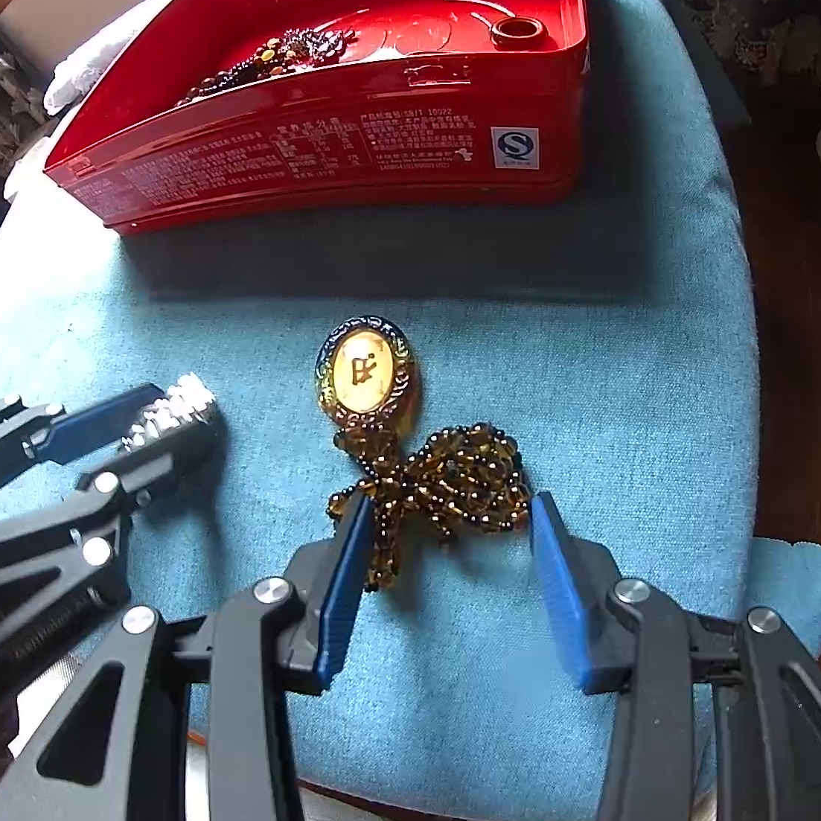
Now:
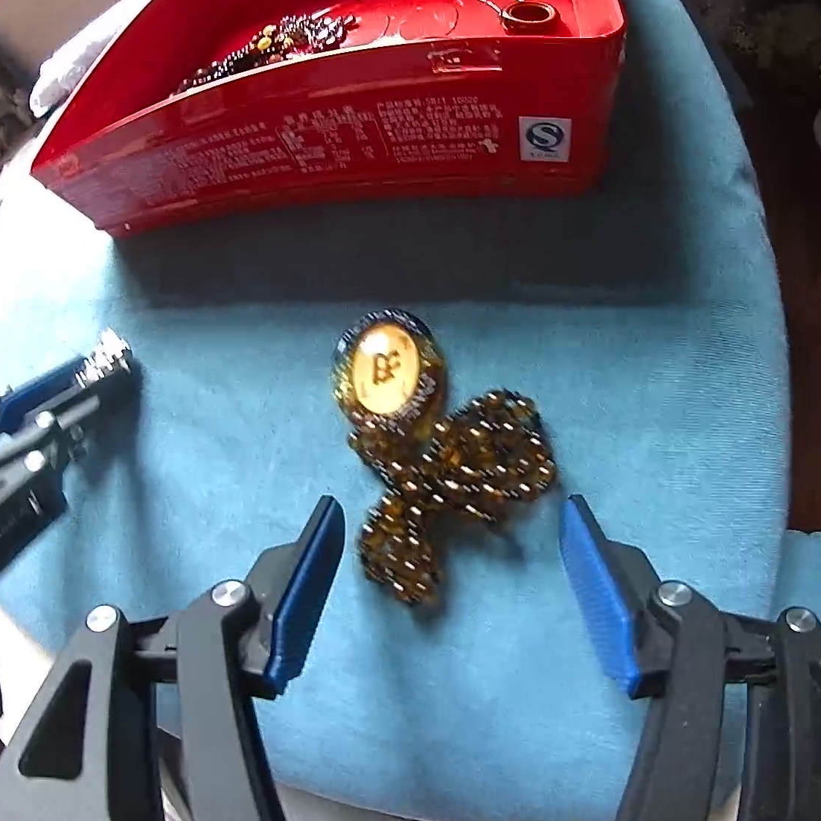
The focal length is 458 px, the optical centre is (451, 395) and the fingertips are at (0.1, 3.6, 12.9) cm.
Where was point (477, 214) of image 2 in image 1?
[455, 219]
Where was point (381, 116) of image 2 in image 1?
[365, 127]
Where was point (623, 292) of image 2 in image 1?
[592, 294]
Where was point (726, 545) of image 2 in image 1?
[688, 538]
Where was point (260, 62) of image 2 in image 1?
[263, 73]
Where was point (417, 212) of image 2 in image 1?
[400, 217]
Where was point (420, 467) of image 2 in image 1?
[403, 466]
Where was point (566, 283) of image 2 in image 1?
[536, 284]
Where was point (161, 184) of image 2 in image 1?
[166, 185]
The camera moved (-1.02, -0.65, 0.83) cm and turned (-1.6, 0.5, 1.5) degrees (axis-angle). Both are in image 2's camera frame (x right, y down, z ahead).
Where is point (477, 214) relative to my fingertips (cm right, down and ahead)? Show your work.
Match in image 1: (455, 219)
Lens distortion: small
Without the rotation = (455, 219) rotated by (1.6, -0.5, -1.5) degrees = (446, 204)
Shift in x = 446 − 477 = -31 px
Pixels from centre = 446 − 451 = -5 px
Depth = (focal length × move right − pixels from centre × move ahead) / shift = (458 × (-1.02) − (-5) × 0.83) / (-31) = (-467.16 − (-4.15)) / (-31) = -463.01 / (-31) = 14.9 cm
Right of the camera ≈ 0.9 cm
Down from the camera ≈ -6.2 cm
Offset = (right, down, depth) − fingertips = (0.9, -6.2, 14.9) − (0.1, 3.6, 12.9) = (0.8, -9.8, 2.0) cm
Between the fingers? no
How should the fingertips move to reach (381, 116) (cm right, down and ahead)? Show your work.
Match in image 1: (365, 127)
Lens distortion: too large to triangulate
Depth by eye ≈ 11.5 cm
Right of the camera ≈ -2.1 cm
Down from the camera ≈ -8.2 cm
Offset = (right, down, depth) − fingertips = (-2.1, -8.2, 11.5) − (0.1, 3.6, 12.9) = (-2.2, -11.8, -1.4) cm
Between the fingers? no
